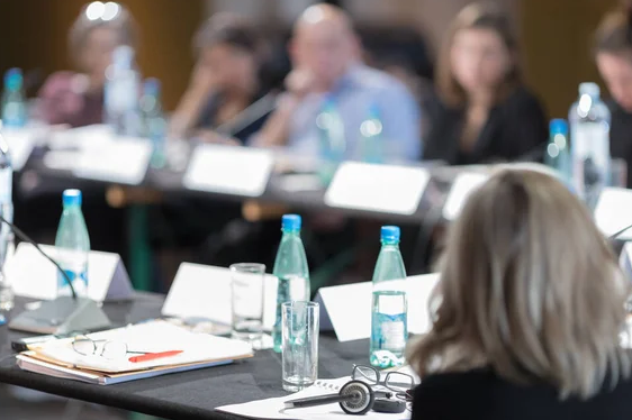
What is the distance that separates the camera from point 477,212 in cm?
258

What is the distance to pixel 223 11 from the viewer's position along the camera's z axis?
15213mm

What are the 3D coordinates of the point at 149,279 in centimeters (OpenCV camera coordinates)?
(-68, 28, 884)

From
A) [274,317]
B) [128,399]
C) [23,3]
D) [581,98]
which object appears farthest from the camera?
[23,3]

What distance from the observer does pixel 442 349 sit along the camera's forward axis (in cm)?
264

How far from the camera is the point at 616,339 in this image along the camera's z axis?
2.61 metres

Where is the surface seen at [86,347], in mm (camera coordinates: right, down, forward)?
(-388, 233, 3651)

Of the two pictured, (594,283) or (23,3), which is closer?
(594,283)

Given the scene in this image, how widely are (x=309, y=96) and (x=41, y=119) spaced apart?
2.12m

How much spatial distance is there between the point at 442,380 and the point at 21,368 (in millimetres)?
1197

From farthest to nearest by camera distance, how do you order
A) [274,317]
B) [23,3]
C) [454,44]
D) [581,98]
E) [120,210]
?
[23,3] > [120,210] > [454,44] > [581,98] > [274,317]

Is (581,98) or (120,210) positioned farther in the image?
(120,210)

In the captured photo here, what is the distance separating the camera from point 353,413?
305cm

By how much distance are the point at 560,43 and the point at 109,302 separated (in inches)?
317

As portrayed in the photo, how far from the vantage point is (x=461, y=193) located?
6194mm

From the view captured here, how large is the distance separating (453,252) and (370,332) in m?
1.37

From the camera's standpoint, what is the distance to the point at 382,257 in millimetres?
3793

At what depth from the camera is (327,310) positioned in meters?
3.98

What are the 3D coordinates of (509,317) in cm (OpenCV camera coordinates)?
(23, 13, 254)

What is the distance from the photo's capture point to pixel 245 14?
1512 centimetres

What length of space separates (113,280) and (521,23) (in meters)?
8.49

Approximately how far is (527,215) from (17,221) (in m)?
7.25

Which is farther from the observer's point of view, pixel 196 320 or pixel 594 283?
pixel 196 320
